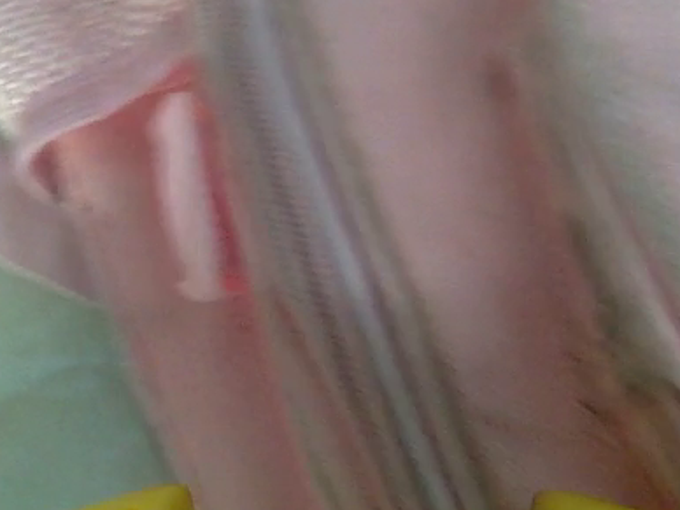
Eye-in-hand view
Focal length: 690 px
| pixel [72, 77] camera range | 13.5 centimetres. |
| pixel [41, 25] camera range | 13.6 centimetres. |
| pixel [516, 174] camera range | 11.4 centimetres. |
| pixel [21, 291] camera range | 16.6 centimetres. |
